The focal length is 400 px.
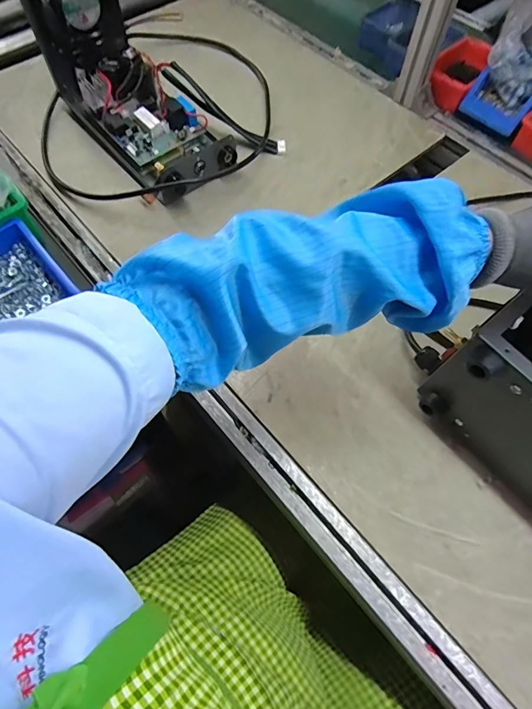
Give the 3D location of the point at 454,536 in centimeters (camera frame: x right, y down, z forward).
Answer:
(20.2, 19.5, 42.9)

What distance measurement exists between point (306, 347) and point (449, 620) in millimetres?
328

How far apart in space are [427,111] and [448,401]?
1.959 feet

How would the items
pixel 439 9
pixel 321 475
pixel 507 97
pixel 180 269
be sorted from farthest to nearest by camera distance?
pixel 507 97
pixel 439 9
pixel 321 475
pixel 180 269

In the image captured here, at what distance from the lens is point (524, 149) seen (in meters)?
0.69

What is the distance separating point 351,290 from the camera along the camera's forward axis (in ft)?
0.92

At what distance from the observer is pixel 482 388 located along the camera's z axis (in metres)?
0.44

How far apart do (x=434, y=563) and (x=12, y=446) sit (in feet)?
1.36

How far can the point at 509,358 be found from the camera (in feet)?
1.17

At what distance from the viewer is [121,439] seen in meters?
0.22

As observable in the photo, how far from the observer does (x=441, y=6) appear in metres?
0.61

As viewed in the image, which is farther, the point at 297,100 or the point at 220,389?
the point at 297,100

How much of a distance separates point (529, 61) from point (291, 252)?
74.8cm

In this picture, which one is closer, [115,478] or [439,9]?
[439,9]

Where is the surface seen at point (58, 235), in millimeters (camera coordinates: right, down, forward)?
(-322, -186, 623)

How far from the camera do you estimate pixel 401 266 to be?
28.1 centimetres

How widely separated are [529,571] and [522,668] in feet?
0.28

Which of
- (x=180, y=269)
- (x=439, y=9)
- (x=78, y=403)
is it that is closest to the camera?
(x=78, y=403)

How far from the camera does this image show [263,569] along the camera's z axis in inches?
21.12

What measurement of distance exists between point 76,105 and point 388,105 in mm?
570

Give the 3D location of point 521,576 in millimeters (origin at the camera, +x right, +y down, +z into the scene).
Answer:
(261, 228, 411)

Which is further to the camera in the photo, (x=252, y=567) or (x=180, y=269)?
(x=252, y=567)

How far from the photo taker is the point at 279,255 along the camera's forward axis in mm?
255
